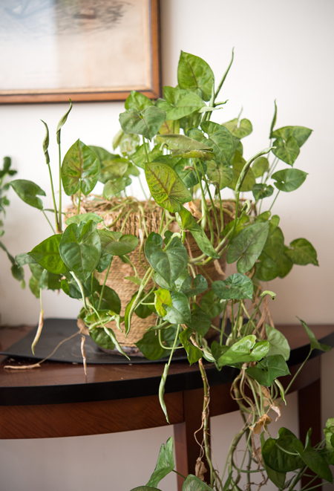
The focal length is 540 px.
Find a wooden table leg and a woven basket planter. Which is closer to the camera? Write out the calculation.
Wooden table leg: at (310, 419), depth ≈ 102.4 cm
Woven basket planter: at (143, 226), depth ≈ 75.1 cm
Comparison: 75.1 < 102.4
Answer: woven basket planter
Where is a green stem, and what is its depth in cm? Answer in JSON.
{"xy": [60, 186], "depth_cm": 68.0}
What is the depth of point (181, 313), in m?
0.63
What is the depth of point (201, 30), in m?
1.03
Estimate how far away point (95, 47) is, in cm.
103.0
